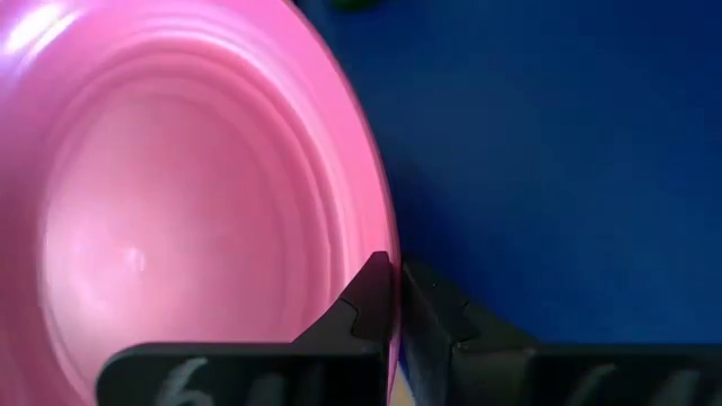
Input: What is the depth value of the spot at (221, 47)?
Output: 13.9 cm.
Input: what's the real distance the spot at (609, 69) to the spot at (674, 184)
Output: 7.3 cm.
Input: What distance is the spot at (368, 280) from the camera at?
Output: 8.4 cm.
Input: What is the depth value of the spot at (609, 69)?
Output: 20.7 cm.
